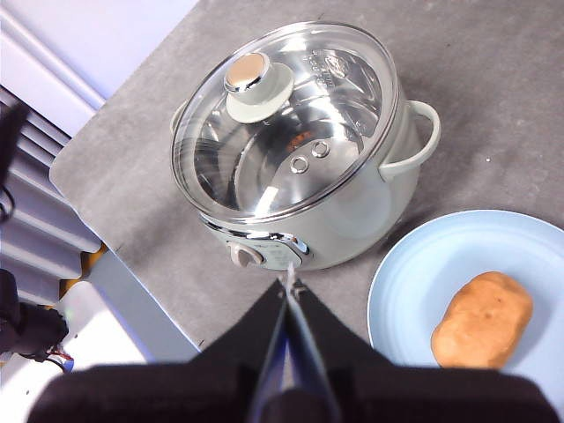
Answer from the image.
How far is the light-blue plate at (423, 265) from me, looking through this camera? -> 389 mm
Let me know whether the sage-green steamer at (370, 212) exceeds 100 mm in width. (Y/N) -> Y
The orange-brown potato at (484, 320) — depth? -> 306 mm
